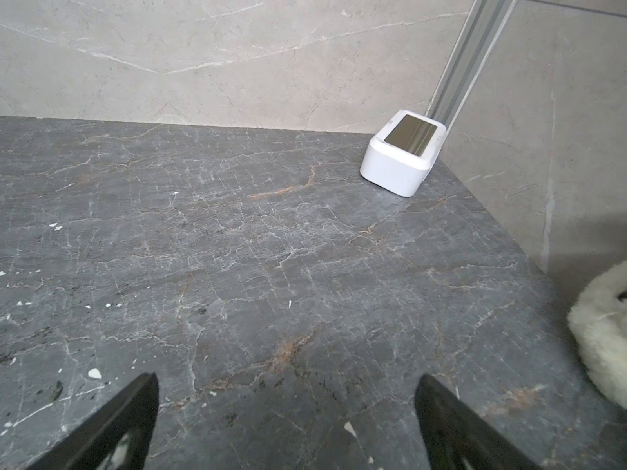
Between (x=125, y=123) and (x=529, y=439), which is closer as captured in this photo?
(x=529, y=439)

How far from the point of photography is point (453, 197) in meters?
0.36

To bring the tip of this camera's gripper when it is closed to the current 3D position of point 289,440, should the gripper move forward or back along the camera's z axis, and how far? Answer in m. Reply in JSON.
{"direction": "forward", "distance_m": 0.059}

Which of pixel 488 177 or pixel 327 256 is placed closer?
pixel 327 256

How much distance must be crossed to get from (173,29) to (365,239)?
1.160 feet

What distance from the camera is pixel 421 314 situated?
8.95 inches

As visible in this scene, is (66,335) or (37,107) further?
(37,107)

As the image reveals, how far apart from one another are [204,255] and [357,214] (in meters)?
0.17

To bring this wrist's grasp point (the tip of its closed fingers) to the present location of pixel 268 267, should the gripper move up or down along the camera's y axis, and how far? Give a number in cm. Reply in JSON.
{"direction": "up", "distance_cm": 2.3}

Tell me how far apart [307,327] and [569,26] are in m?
0.41

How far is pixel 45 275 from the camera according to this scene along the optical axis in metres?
0.19

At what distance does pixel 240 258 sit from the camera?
234mm

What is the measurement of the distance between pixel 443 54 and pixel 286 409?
48.9 cm

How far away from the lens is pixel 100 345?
164 millimetres

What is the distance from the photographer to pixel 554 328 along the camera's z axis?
242mm

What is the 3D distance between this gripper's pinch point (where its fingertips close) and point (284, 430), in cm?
8.4

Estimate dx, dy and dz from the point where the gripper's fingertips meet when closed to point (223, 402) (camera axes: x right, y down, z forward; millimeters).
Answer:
(-45, 46, 64)

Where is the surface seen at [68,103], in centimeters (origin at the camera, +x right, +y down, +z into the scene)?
(-35.7, -18.0, 35.0)

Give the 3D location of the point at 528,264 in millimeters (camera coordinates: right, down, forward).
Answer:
(218, 28, 293)

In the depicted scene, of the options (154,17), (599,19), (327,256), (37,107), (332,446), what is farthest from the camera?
(37,107)

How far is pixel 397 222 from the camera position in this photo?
11.98 inches

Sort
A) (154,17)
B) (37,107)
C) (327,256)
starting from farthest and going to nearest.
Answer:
(37,107), (154,17), (327,256)

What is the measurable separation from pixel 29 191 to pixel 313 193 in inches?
11.80

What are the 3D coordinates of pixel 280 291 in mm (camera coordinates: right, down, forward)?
(-28, 44, 218)

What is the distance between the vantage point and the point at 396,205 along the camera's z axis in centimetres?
32.7

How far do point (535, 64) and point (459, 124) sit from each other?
0.11 metres

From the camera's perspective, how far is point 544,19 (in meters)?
0.34
